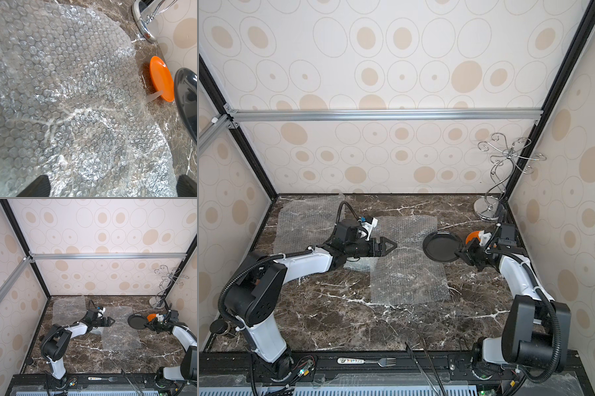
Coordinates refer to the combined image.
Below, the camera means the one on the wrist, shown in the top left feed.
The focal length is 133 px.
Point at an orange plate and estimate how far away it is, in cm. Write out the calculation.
Pixel: (162, 79)
Edge pixels: (152, 57), (171, 102)
Size in pixels = √((171 − 152)² + (102 − 57)²) = 49 px
True size ≈ 15.0 cm
Distance from the camera = focal length × true size ÷ size in pixels = 133 × 15.0 ÷ 49 = 40.7 cm
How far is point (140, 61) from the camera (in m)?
0.401
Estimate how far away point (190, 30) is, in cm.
53.6
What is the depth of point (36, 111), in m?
0.169
